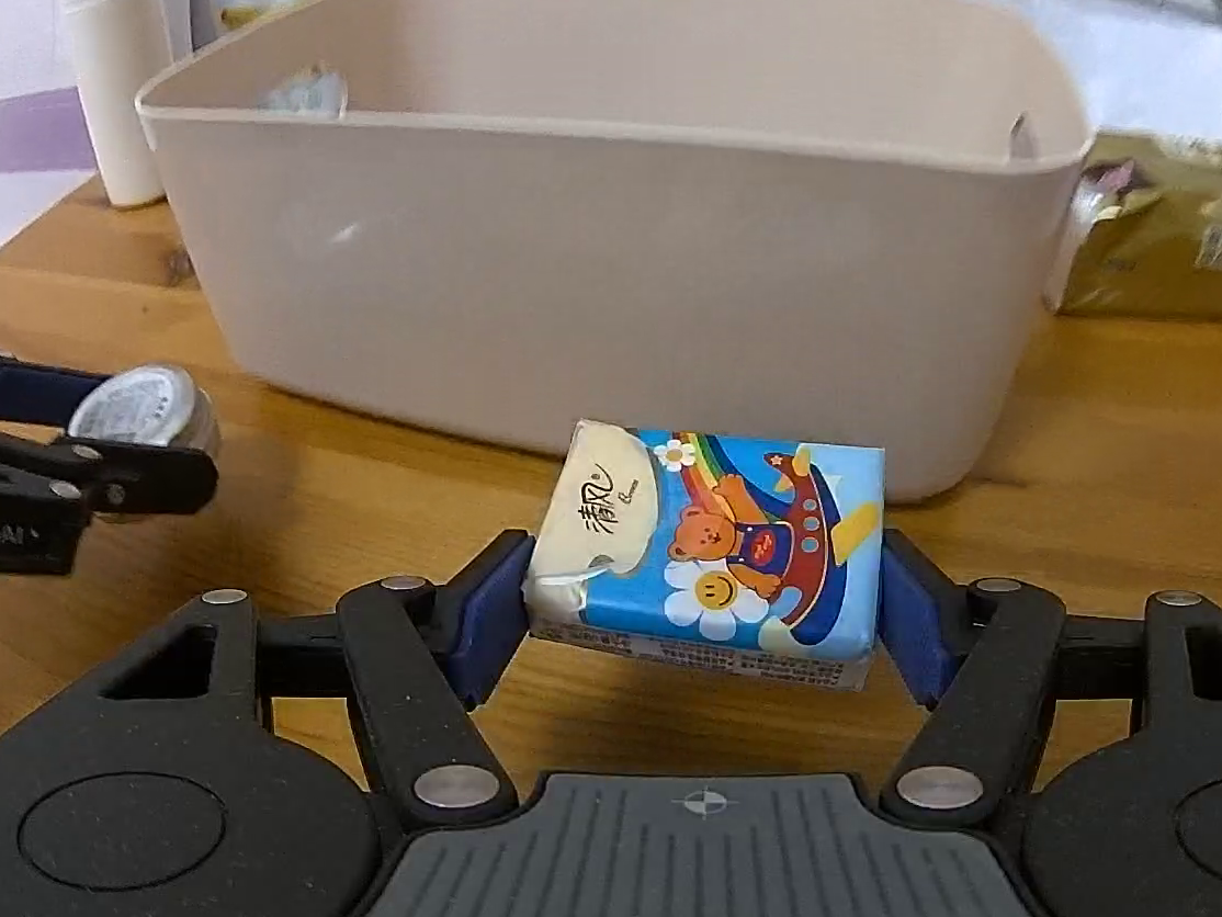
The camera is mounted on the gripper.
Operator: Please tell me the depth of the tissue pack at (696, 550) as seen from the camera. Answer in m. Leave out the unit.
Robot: 0.124
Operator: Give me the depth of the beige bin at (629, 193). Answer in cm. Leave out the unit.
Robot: 17.1
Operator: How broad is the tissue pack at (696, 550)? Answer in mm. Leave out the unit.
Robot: 53
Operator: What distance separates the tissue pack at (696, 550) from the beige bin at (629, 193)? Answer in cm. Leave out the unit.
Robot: 8.1
